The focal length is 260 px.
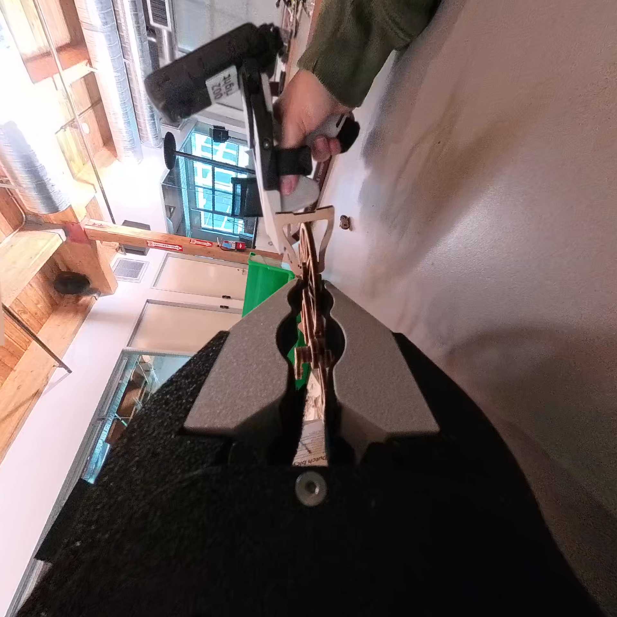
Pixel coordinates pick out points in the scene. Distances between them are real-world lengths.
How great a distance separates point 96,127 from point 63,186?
276.4 centimetres

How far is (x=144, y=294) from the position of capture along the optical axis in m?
4.421

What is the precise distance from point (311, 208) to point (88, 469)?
434.9cm

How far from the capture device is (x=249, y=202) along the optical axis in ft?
6.969

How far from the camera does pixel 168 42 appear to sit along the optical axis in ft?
15.291

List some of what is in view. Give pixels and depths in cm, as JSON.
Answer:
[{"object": "grey tabletop", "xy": [484, 233], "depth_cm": 11.7}]

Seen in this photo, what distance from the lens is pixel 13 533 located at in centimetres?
250.3

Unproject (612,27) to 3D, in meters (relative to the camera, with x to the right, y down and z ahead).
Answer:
(0.096, -0.089, 0.082)

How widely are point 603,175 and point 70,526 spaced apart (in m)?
1.746

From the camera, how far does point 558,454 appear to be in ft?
0.263

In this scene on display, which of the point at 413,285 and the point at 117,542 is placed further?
the point at 413,285

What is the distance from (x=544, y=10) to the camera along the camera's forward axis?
103 millimetres

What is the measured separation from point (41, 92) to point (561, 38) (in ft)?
14.916

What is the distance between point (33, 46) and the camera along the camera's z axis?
2.949 metres

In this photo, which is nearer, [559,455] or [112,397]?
[559,455]

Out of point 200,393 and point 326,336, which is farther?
point 326,336

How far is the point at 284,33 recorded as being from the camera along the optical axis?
2394 mm

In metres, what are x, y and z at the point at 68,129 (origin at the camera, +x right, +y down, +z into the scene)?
(-3.351, -2.490, 3.611)
